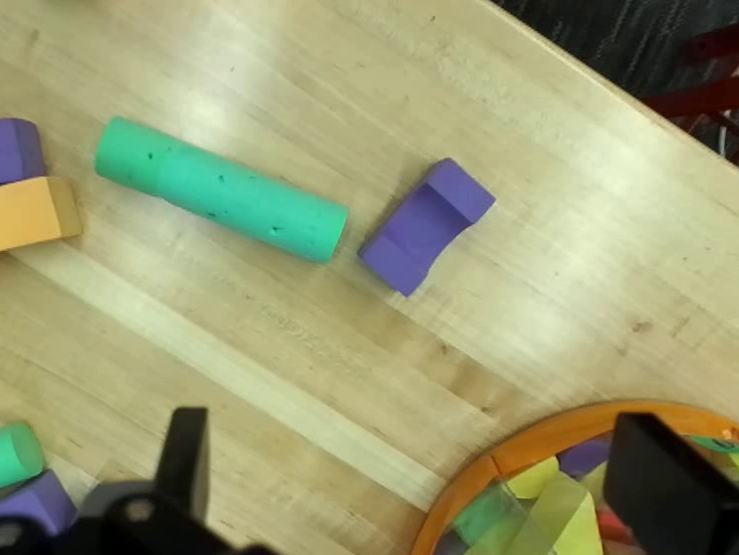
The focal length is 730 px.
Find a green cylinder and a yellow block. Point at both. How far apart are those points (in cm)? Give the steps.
Green cylinder: at (144, 160), depth ≈ 44.2 cm
Yellow block: at (3, 217), depth ≈ 44.8 cm
Gap across the image ≈ 9.4 cm
Depth gap = 44.8 - 44.2 = 0.6 cm
Total distance = √(gap across the image² + depth gap²) = √(9.4² + 0.6²) = 9.4 cm
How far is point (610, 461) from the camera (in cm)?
16.1
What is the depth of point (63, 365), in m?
0.49
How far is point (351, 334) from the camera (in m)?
0.48
